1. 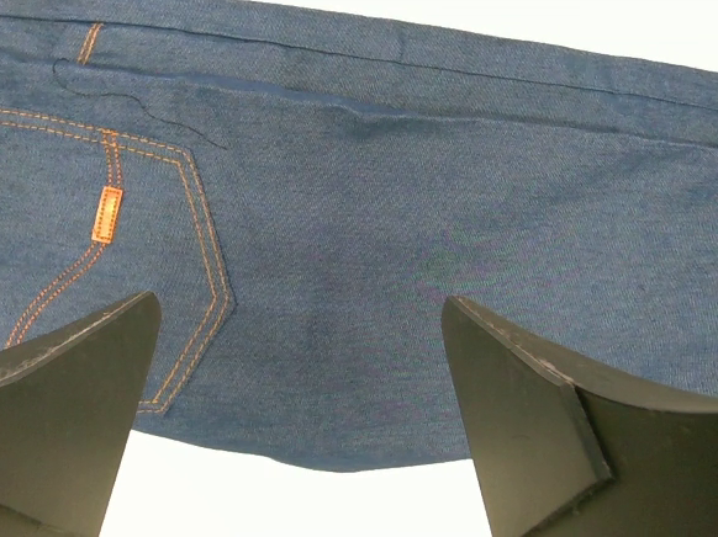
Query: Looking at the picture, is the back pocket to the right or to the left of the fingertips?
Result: left
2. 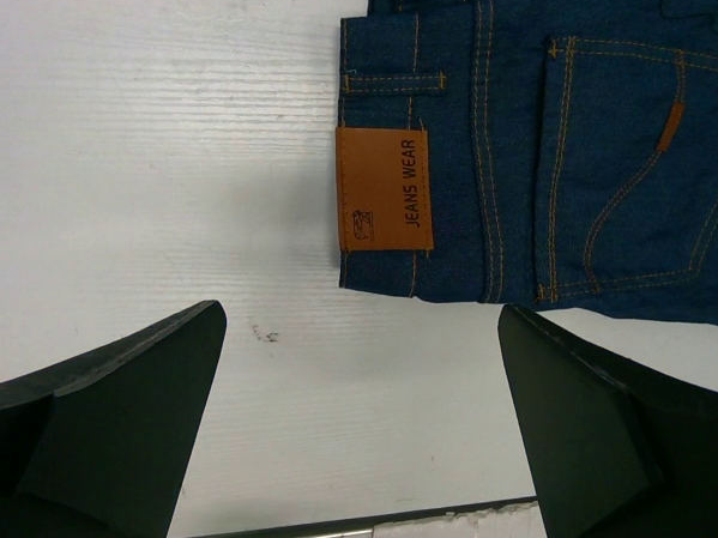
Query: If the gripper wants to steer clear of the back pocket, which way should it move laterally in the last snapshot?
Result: left
